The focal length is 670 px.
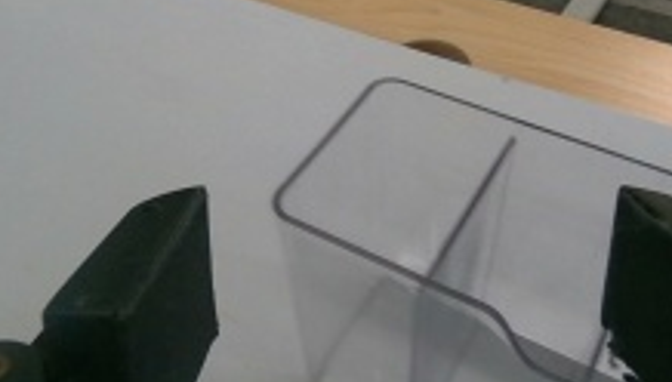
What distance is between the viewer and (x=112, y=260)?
0.259 ft

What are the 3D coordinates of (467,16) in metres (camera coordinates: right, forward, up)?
(0.083, 0.422, 0.110)

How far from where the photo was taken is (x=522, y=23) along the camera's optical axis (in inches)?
16.30

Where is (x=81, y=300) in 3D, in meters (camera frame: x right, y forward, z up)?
(-0.027, 0.070, -0.011)

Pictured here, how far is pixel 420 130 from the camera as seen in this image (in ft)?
0.649

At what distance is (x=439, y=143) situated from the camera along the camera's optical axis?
19.8cm

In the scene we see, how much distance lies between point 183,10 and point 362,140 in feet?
0.835

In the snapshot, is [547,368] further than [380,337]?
No

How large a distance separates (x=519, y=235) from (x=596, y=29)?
0.812 ft

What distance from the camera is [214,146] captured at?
0.325 meters

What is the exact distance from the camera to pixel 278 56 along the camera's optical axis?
1.214ft

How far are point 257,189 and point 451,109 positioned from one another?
135mm

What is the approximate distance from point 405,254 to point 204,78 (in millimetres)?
180

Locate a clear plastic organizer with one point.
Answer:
(528, 303)

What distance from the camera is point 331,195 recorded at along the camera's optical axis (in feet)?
0.606

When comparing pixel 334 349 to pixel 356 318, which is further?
pixel 334 349

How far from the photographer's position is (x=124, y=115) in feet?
1.128

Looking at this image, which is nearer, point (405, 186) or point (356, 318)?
point (356, 318)
